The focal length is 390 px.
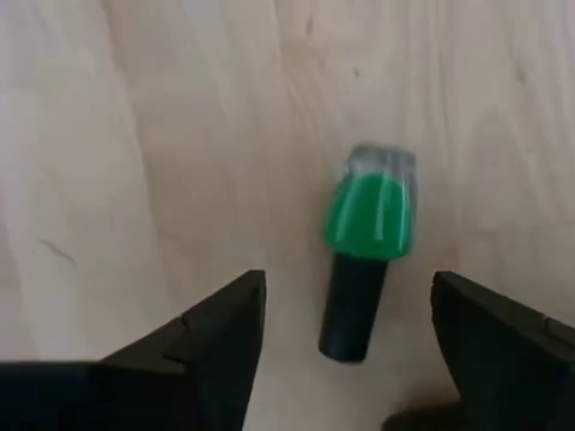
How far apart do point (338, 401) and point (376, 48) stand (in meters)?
0.11

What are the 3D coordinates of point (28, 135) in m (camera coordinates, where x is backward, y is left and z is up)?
(-0.117, 0.076, 0.023)

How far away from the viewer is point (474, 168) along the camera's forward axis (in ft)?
0.37

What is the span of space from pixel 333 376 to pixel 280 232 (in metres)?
0.05

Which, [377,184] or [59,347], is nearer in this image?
[377,184]

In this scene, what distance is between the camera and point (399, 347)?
12.2cm

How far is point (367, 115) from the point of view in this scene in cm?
11.2

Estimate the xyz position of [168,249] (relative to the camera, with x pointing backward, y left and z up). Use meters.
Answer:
(-0.120, 0.036, -0.010)

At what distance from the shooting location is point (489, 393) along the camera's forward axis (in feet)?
0.25

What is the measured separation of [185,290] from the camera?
12.2 centimetres

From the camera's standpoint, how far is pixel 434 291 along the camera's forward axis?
0.337 feet

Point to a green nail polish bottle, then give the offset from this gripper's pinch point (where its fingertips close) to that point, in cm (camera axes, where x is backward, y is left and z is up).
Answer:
(369, 220), offset (0.6, -0.5, 1.8)

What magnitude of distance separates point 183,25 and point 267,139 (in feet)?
0.13

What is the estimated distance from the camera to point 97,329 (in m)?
0.12

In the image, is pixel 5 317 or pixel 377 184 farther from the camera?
pixel 5 317

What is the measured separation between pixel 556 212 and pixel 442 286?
0.167ft

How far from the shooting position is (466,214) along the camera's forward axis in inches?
4.52
